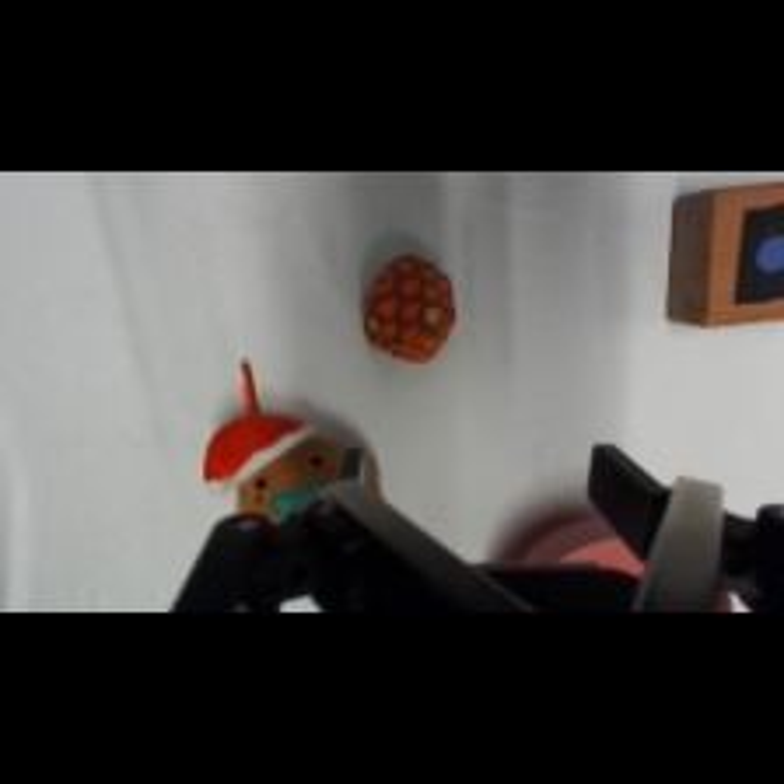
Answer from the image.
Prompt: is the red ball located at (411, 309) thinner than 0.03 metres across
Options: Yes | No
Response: No

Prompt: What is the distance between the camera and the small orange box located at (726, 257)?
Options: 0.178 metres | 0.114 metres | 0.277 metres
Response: 0.277 metres

